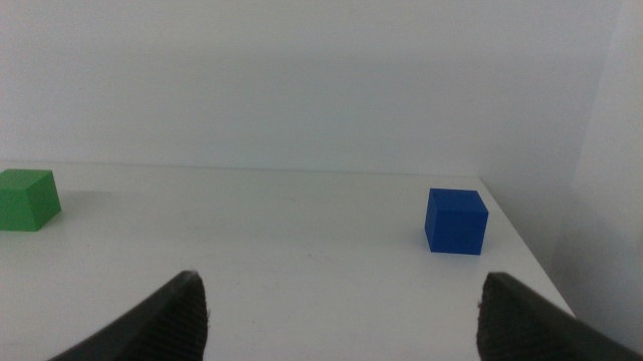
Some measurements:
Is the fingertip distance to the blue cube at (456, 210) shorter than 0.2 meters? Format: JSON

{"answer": false}

